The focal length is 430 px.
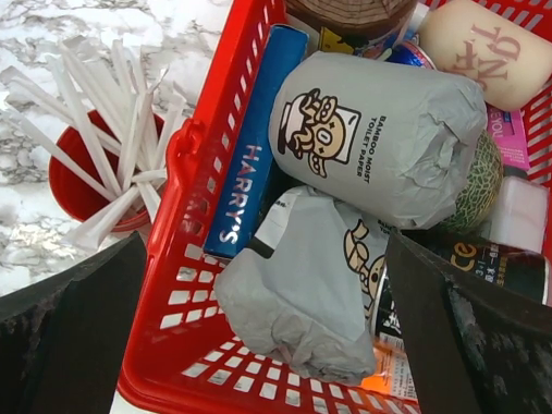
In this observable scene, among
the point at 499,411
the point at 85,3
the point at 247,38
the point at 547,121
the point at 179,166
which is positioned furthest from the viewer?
the point at 85,3

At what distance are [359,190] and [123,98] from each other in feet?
0.690

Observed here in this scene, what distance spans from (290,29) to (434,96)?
0.505ft

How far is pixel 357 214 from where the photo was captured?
306 millimetres

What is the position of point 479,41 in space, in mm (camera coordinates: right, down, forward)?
(198, -160, 404)

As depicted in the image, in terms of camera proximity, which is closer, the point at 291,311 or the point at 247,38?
the point at 291,311

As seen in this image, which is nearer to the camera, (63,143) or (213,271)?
(213,271)

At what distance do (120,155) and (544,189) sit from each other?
1.276ft

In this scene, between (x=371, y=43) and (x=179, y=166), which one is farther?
(x=371, y=43)

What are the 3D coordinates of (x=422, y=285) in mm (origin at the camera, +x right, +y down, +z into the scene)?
(39, 21, 113)

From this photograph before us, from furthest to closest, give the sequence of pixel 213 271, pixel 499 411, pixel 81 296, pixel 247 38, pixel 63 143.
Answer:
pixel 63 143 → pixel 213 271 → pixel 247 38 → pixel 81 296 → pixel 499 411

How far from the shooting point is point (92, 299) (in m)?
0.109

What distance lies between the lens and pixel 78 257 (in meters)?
0.481

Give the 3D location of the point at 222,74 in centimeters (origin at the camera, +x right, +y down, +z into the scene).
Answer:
(-3.5, -8.6, 27.5)

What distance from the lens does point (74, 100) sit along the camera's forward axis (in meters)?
0.335

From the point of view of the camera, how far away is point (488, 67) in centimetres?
40.7

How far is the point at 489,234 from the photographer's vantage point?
374 millimetres

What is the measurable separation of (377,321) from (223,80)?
7.38 inches

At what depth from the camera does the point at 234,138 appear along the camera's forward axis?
12.26 inches

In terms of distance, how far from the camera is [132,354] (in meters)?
0.230

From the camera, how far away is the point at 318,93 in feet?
0.914

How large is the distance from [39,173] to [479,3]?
0.528 meters

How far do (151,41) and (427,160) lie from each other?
1.428ft
